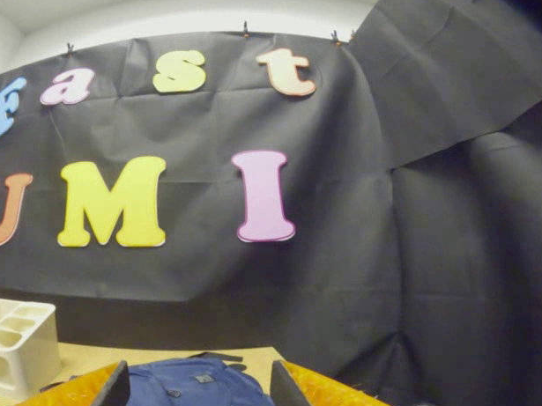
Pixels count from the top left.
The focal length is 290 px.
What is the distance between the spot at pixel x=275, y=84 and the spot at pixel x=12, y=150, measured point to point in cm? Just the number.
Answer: 98.8
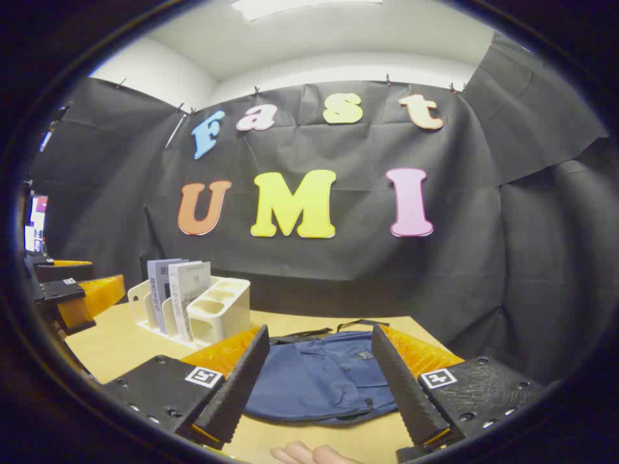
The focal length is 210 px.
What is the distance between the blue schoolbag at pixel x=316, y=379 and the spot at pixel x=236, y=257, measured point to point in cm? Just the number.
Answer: 67.0
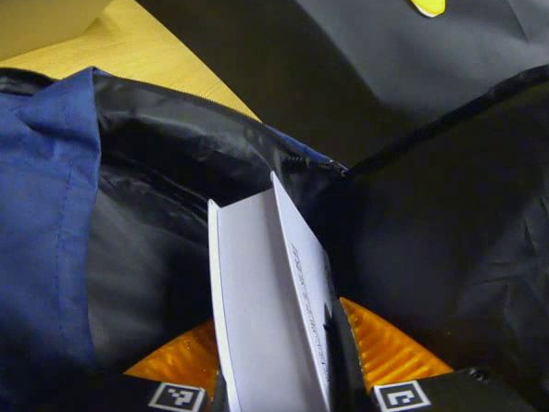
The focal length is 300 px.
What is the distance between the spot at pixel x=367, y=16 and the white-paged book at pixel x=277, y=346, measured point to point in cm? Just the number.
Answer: 43.1
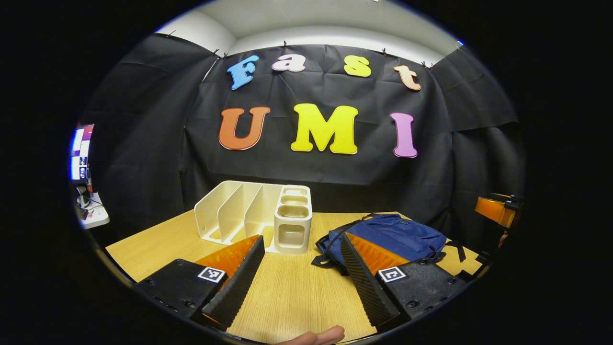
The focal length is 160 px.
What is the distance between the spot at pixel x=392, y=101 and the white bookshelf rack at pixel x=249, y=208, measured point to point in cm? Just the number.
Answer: 90.6
